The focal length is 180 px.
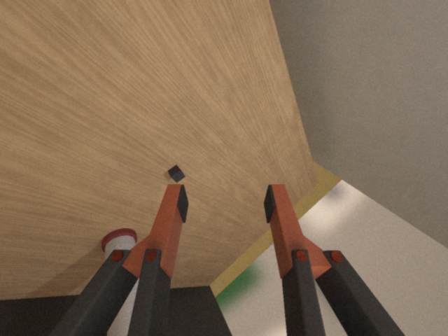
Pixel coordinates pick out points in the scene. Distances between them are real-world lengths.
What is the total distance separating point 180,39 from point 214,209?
0.534 metres

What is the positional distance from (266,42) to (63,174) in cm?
51.9

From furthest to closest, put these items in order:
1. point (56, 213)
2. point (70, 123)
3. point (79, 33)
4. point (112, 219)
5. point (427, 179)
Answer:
1. point (427, 179)
2. point (112, 219)
3. point (56, 213)
4. point (70, 123)
5. point (79, 33)

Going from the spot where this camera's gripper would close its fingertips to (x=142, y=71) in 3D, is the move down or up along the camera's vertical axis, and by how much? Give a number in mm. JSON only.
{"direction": "up", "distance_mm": 193}

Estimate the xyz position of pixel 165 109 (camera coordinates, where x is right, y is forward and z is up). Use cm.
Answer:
(-12.6, 39.1, 12.6)

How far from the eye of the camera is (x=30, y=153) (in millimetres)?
316

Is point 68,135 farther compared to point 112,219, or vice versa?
point 112,219

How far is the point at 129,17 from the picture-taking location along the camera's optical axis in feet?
0.927

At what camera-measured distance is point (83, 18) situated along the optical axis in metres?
0.260

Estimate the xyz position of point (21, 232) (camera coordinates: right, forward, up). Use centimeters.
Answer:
(-42.8, 38.4, -13.5)

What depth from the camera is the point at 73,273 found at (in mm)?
524

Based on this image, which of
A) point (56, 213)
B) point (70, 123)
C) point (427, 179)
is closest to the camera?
point (70, 123)

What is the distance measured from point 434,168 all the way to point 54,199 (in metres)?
0.936

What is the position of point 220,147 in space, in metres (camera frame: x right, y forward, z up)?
(-0.011, 0.532, 0.060)

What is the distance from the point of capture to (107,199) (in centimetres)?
44.4

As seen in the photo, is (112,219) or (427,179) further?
(427,179)

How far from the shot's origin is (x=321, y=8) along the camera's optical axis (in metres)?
0.405

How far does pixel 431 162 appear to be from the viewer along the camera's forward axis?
0.488 meters

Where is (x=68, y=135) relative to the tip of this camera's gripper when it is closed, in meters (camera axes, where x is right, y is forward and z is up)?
(-0.284, 0.212, 0.076)

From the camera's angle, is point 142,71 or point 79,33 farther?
point 142,71

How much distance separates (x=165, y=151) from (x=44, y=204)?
0.865ft

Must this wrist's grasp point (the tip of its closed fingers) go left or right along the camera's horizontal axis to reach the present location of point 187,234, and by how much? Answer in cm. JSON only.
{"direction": "left", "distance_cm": 14.1}

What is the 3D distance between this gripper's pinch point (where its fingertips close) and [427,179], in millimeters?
744

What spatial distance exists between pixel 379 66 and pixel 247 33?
0.302 meters

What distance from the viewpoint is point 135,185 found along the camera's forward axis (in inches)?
18.15

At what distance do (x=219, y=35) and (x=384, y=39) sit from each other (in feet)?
1.072

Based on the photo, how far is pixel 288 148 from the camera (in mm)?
719
